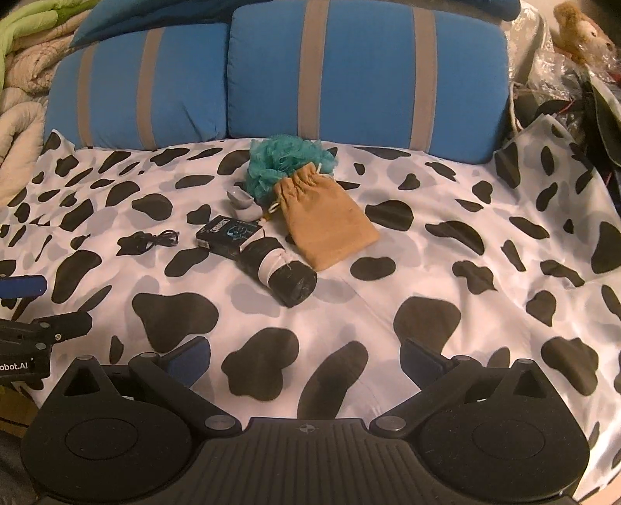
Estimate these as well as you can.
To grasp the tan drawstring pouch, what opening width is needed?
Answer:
8.5 cm
